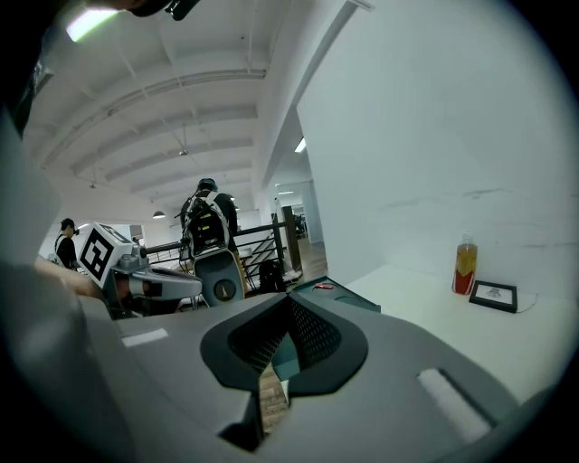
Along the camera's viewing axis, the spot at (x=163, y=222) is 3.99 metres out.
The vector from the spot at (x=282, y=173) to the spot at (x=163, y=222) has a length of 4.77 metres.
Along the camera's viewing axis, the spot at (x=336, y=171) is 0.80 metres out.
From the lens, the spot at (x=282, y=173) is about 4.45 metres away.
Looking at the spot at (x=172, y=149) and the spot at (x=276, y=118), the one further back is the spot at (x=172, y=149).
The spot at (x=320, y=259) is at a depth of 3.11 metres.
